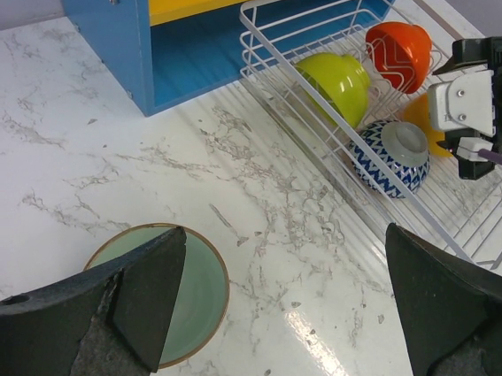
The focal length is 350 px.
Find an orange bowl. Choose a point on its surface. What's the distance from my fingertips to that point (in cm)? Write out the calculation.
Where the fingertips would meet: pixel (284, 234), depth ≈ 14.9 cm
Orange bowl: pixel (400, 46), depth ≈ 45.4 cm
Forward = object depth - fingertip depth = 45.4 - 14.9 = 30.5 cm
Right of the fingertips ≈ 14.9 cm
Down from the fingertips ≈ -20.9 cm
Straight-line distance = √(forward² + right² + down²) = √(30.5² + 14.9² + (-20.9)²) = 39.9 cm
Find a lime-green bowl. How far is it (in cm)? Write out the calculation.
Location: (339, 77)
Opposite edges: (316, 54), (366, 106)
Size in the image = √((366 - 316)² + (106 - 54)²) = 72 px
Physical size ≈ 8.7 cm
Depth = focal length × physical size / size in the image = 350 × 8.7 / 72 = 42.3 cm
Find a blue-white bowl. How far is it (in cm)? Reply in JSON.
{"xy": [398, 141], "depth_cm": 42.7}
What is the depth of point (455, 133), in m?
0.294
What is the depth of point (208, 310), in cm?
30.6
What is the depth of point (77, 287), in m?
0.084
